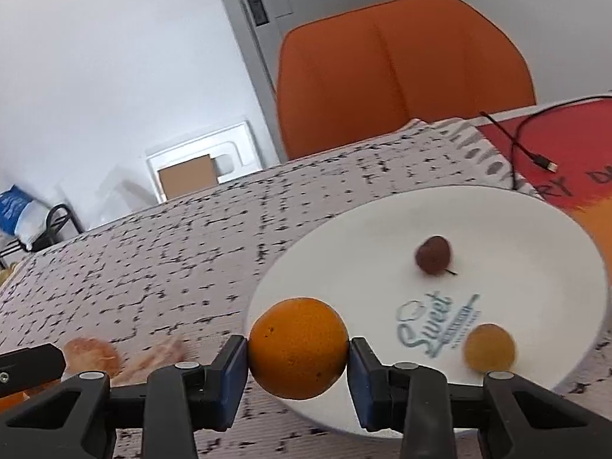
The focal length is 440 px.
Is the orange @ (299, 339) wider than 70 millimetres in width? Return a boolean.
false
In this wrist-camera image, is the orange @ (299, 339) closer to the camera than the small round tan-brown fruit @ (489, 345) or farther from it?
closer
Seen from the camera, does the orange @ (299, 339) have to move closer or farther to get over to the white plate @ (531, 273)?
farther
